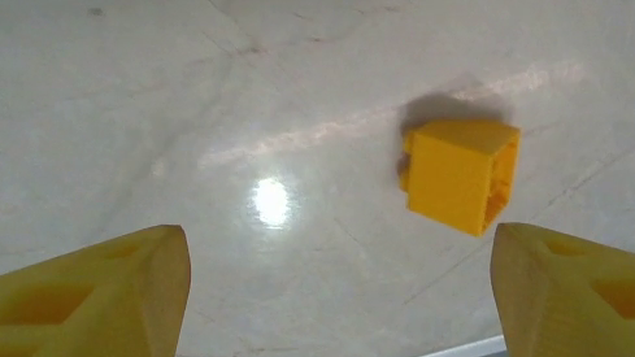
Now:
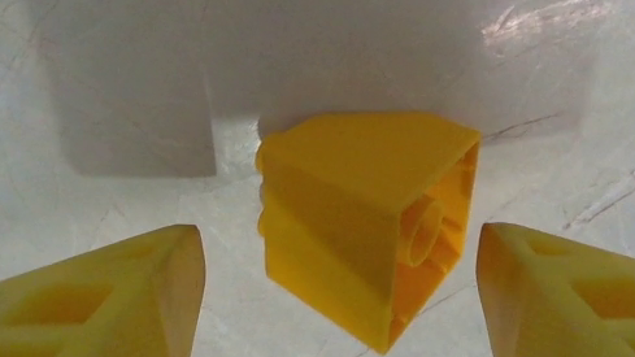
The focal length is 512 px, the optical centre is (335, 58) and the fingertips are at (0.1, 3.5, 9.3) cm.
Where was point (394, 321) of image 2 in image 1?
[483, 221]
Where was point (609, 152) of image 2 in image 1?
[586, 146]
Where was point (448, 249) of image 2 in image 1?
[502, 197]
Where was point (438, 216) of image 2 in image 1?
[497, 176]
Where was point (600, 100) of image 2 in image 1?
[580, 116]
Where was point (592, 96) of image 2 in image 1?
[576, 114]
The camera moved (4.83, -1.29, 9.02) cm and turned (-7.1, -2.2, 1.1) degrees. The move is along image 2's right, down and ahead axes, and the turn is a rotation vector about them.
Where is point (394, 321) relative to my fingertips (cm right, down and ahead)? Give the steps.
In image 1: (483, 221)
Lens distortion: small
Corrected for the turn = (483, 221) rotated by (7.1, 2.2, -1.1) degrees = (502, 152)
Disparity in y = 152 - 321 = -169 px
Pixels from centre = 152 - 58 = 94 px
Depth = (focal length × move down - pixels from centre × move ahead) / disparity = (512 × (-1.29) - 94 × 9.02) / (-169) = (-660.48 - 847.88) / (-169) = -1508.36 / (-169) = 8.9 cm
Right of the camera = (x - centre x) × depth / focal length = (394 - 335) × 8.9 / 512 = 1.0 cm
Down from the camera = (y - centre y) × depth / focal length = (321 - 58) × 8.9 / 512 = 4.6 cm
From the fingertips = (right, down, depth) - fingertips = (1.0, 4.6, 8.9) - (0.1, 3.5, 9.3) = (0.9, 1.1, -0.4) cm
Is that point where the fingertips would close? yes
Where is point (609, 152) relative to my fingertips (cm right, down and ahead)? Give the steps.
In image 1: (586, 146)
Lens distortion: small
Corrected for the turn = (586, 146) rotated by (7.1, 2.2, -1.1) degrees = (608, 78)
Disparity in y = 78 - 152 = -74 px
Pixels from centre = 78 - 58 = 20 px
Depth = (focal length × move down - pixels from centre × move ahead) / disparity = (512 × (-1.29) - 20 × 9.02) / (-74) = (-660.48 - 180.4) / (-74) = -840.88 / (-74) = 11.4 cm
Right of the camera = (x - centre x) × depth / focal length = (609 - 335) × 11.4 / 512 = 6.1 cm
Down from the camera = (y - centre y) × depth / focal length = (152 - 58) × 11.4 / 512 = 2.1 cm
From the fingertips = (right, down, depth) - fingertips = (6.1, 2.1, 11.4) - (0.1, 3.5, 9.3) = (6.0, -1.4, 2.1) cm
Is that point where the fingertips would close? no
